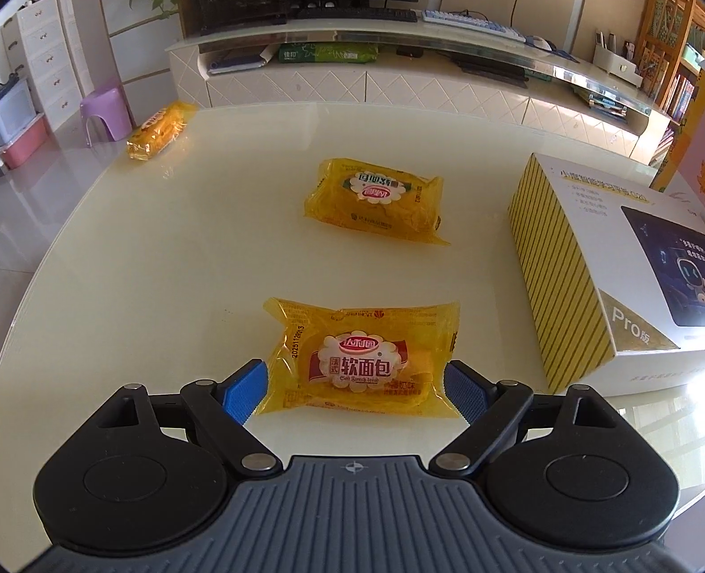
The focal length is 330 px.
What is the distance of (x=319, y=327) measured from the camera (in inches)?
6.88

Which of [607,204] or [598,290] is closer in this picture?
[598,290]

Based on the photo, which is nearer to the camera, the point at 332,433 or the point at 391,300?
the point at 332,433

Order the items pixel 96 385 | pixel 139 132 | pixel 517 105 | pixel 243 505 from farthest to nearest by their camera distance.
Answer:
pixel 517 105 → pixel 139 132 → pixel 96 385 → pixel 243 505

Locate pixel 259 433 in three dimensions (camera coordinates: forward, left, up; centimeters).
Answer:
(17.0, 5.3, -8.4)

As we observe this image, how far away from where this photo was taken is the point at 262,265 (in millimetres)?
235

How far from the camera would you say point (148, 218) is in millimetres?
265

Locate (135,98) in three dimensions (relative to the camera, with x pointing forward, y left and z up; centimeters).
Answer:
(105.2, 96.2, 82.6)

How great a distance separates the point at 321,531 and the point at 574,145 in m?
0.522

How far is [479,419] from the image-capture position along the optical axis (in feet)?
0.245

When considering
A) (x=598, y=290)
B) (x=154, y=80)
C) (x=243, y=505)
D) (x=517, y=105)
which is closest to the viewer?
(x=243, y=505)

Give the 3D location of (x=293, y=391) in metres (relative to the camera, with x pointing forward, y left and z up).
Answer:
(0.160, 0.030, -0.053)

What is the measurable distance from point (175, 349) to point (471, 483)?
0.201m

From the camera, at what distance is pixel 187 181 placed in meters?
0.295

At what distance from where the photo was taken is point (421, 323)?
0.181 m

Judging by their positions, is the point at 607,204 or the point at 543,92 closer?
the point at 607,204

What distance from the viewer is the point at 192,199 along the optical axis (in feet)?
0.914

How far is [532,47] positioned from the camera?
858 mm

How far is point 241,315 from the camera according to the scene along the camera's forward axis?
21.3 cm

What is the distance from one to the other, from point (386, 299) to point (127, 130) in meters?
1.608

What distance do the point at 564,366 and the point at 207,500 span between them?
196 mm

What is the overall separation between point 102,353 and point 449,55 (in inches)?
53.53

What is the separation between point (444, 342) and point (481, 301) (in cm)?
6.4
